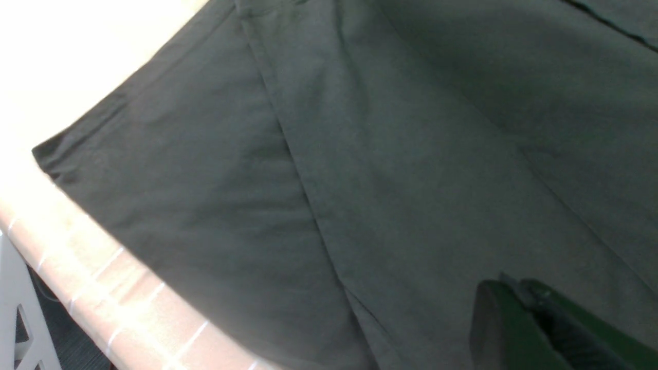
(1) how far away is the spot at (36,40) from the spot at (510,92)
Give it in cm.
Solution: approximately 46.9 centimeters
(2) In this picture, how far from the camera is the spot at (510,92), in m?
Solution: approximately 0.394 meters
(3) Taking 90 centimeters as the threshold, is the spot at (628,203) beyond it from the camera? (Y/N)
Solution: N
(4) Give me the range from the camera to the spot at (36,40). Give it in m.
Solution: approximately 0.480 meters
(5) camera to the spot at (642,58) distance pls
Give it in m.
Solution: approximately 0.392 meters
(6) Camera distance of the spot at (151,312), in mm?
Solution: approximately 357 millimeters
